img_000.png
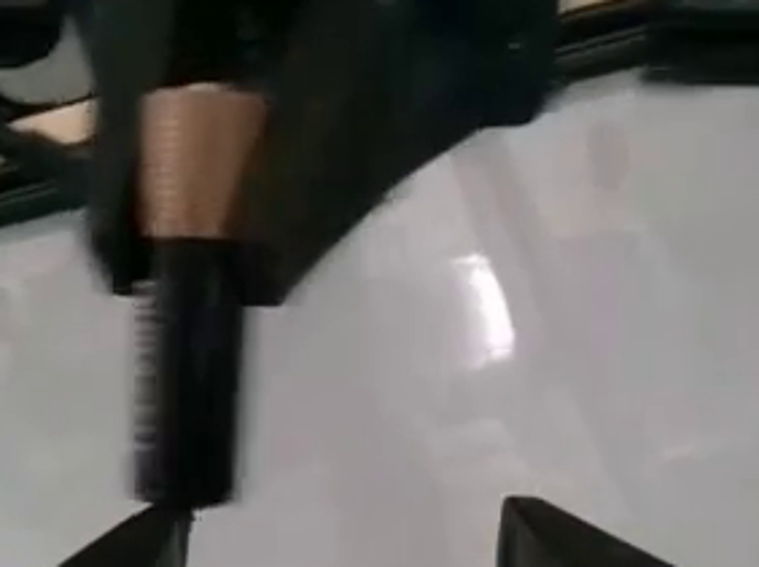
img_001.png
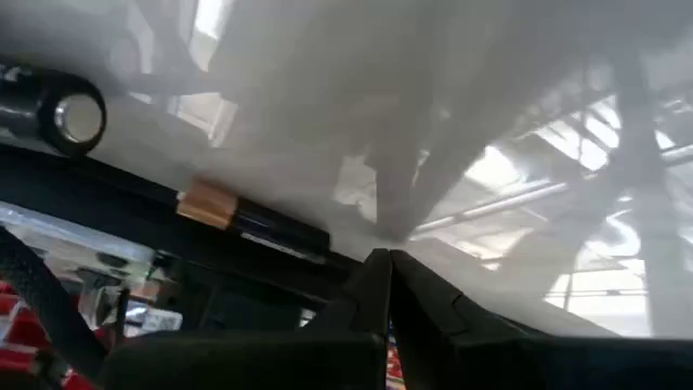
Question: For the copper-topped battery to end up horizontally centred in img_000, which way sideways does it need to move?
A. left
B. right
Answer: B. right

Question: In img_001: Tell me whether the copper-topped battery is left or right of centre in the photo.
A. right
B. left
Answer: B. left

